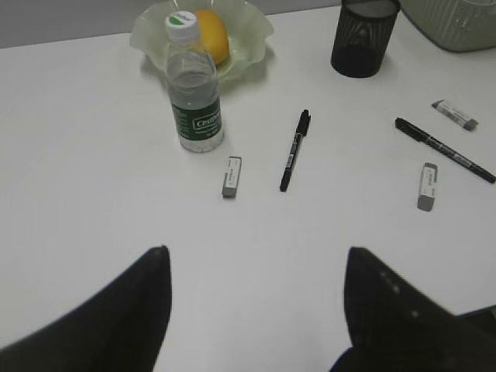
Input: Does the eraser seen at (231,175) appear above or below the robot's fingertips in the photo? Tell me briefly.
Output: The eraser seen at (231,175) appears above the robot's fingertips in the photo.
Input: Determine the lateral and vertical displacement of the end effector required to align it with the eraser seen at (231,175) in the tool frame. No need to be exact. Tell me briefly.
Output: Move the gripper 1 inch left and 4 inches down.
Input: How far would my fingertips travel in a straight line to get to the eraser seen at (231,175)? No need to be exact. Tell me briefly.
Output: About 13 inches from the eraser seen at (231,175).
